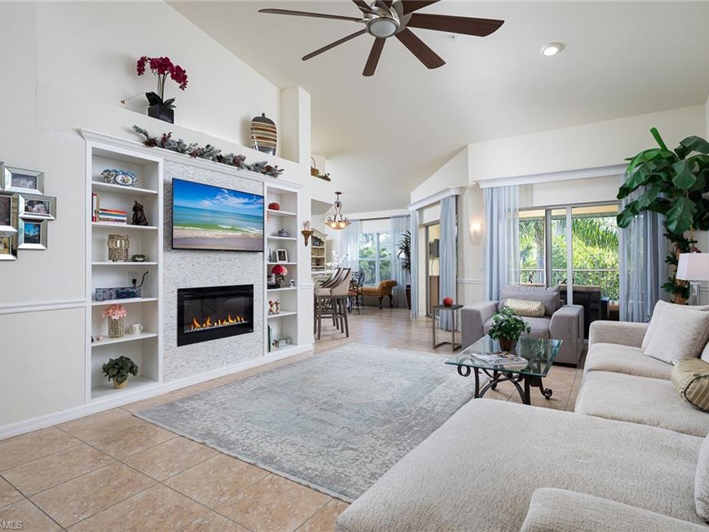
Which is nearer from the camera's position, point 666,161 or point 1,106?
point 1,106

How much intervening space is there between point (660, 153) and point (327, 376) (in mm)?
4235

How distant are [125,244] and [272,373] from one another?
189cm

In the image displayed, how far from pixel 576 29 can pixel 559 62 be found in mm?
507

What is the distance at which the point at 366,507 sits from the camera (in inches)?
43.9

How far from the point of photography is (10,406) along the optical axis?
275cm

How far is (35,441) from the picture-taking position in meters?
2.67

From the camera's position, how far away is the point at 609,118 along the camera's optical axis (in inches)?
198

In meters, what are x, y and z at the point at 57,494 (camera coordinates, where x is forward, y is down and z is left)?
(2.02, 1.17, 1.51)

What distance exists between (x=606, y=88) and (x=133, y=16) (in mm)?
5001

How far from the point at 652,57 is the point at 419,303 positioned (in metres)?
6.20

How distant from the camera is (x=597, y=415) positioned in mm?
1845

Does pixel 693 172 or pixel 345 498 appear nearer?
pixel 345 498

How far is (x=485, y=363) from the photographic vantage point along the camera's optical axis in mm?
2773

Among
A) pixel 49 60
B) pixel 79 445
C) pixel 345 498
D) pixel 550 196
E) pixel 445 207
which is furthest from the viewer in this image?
pixel 445 207

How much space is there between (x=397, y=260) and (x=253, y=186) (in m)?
6.78

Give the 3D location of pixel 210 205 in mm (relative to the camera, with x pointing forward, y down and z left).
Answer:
(4055, -626, 1492)

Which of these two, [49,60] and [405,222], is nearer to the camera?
[49,60]

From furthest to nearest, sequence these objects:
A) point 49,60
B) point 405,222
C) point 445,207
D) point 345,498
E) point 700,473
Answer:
1. point 405,222
2. point 445,207
3. point 49,60
4. point 345,498
5. point 700,473

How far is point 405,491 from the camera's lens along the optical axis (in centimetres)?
116

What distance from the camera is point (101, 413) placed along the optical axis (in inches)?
124

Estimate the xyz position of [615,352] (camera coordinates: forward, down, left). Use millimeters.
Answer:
(2919, 676, -2024)

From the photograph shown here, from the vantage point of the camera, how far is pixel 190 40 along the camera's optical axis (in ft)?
13.8
